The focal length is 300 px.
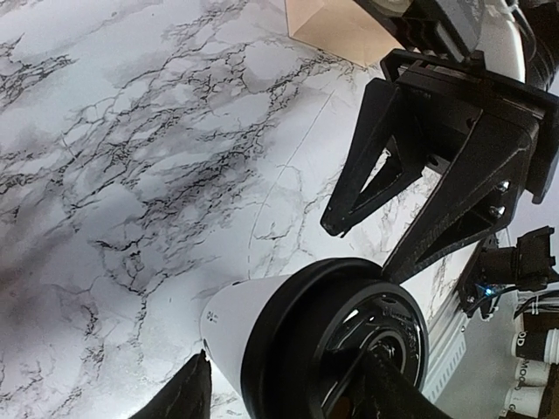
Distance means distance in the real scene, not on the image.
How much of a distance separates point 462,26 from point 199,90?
188mm

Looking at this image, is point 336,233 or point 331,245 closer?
point 336,233

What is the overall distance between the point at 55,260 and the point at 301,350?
0.155 m

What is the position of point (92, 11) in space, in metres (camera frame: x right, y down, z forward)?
(-0.156, -0.165, 0.163)

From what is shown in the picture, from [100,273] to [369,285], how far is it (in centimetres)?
15.4

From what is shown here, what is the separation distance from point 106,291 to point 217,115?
14.8 centimetres

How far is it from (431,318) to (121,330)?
0.337 m

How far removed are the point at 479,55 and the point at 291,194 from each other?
16.9 centimetres

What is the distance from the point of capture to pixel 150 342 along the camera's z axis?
16.3 cm

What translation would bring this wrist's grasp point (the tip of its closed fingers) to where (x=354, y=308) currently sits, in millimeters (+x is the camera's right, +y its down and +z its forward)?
(22, -22, 0)

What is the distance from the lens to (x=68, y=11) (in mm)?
152

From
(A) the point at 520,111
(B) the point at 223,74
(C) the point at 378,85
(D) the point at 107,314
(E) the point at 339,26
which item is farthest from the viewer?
(E) the point at 339,26

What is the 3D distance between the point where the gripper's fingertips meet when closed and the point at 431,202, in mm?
80

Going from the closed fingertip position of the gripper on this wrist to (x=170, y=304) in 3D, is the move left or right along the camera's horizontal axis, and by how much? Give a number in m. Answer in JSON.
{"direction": "left", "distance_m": 0.075}

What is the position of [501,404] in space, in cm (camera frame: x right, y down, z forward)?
(52.6, 45.9, 47.8)

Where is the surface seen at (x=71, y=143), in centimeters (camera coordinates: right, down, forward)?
(-13.9, -4.7, 15.3)

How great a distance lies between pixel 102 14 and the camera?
0.552 ft

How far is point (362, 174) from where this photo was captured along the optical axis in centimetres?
13.7

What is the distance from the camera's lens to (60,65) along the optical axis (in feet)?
0.493

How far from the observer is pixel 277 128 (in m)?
0.240

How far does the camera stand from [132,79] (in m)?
0.180

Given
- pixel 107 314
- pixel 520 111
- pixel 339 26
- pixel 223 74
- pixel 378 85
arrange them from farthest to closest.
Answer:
1. pixel 339 26
2. pixel 223 74
3. pixel 107 314
4. pixel 378 85
5. pixel 520 111

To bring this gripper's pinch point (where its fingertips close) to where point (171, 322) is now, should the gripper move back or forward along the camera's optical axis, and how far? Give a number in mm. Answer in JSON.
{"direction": "forward", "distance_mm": 80}

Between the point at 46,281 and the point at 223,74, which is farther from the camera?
the point at 223,74

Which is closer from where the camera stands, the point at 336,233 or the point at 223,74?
the point at 336,233

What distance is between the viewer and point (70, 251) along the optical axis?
0.146 m

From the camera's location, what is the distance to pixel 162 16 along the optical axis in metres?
0.196
